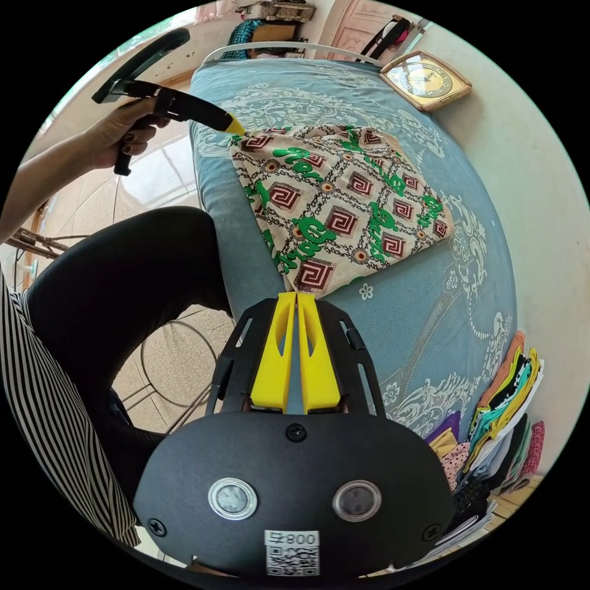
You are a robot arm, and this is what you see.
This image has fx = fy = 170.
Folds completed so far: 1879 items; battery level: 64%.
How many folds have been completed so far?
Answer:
So far, 1879 items have been folded.
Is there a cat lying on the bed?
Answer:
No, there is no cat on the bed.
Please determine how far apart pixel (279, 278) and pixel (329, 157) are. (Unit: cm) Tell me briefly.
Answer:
Roughly 24.9 centimeters.
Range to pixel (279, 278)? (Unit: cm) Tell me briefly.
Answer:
About 22.9 centimeters.
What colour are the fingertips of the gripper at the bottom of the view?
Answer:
The gripper's fingertips are yellow.
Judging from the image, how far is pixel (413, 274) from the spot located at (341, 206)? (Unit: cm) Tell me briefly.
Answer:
My estimate is 18.1 centimeters.
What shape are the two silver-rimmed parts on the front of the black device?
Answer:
Round, like circles.
